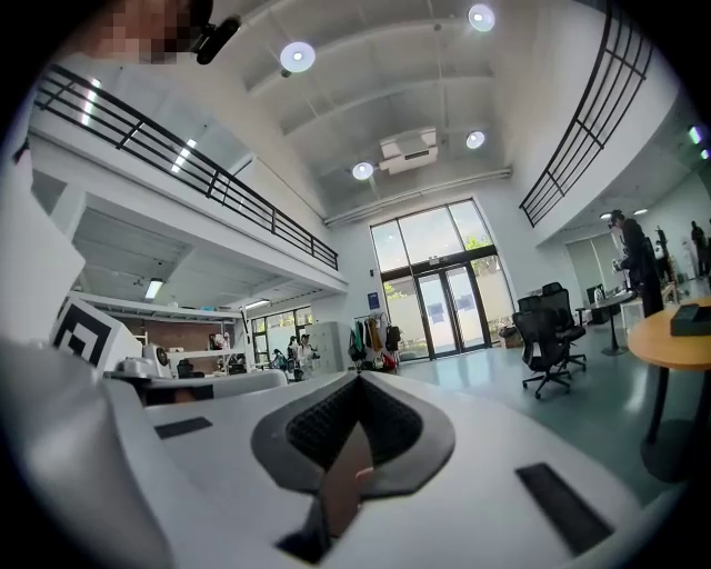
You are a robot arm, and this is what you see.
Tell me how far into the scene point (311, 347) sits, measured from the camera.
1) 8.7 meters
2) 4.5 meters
2
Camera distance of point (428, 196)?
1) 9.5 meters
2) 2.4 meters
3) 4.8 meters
3
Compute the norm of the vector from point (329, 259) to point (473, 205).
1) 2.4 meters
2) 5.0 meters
2
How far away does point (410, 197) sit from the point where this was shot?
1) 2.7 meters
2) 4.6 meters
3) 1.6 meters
2
